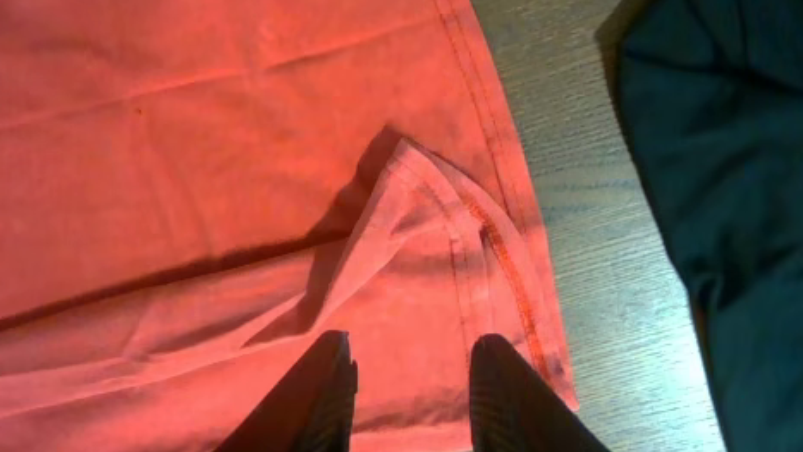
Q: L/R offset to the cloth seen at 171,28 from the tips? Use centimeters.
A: left by 11.3 centimeters
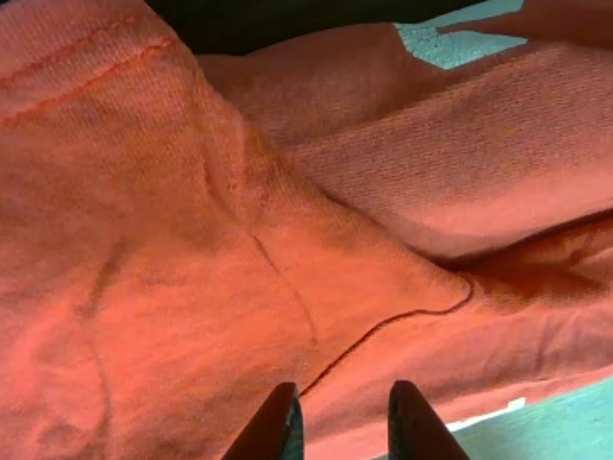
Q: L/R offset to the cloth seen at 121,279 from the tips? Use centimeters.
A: left by 5.0 centimeters
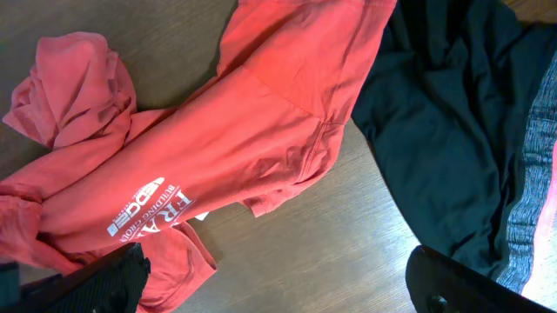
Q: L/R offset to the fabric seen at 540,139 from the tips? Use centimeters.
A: right by 31.7 centimeters
